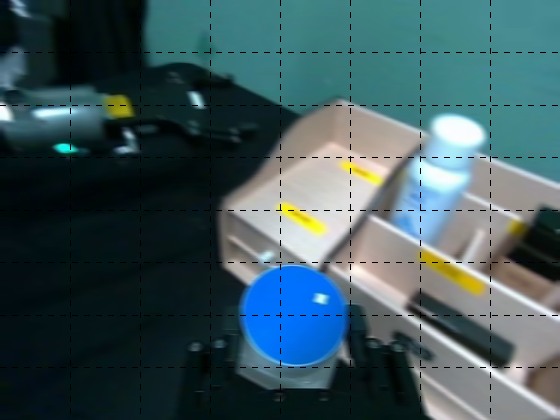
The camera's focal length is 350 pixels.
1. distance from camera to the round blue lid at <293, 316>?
about 0.151 metres
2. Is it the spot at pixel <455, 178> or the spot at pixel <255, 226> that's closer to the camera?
the spot at pixel <455, 178>
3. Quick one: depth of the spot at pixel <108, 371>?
about 0.280 metres
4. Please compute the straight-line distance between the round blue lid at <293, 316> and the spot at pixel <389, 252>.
about 0.165 metres
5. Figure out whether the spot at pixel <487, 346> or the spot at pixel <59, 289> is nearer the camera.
the spot at pixel <487, 346>
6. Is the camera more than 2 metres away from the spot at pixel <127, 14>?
nope
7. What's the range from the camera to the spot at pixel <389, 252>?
about 0.291 metres
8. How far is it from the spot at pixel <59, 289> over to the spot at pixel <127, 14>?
about 0.755 metres
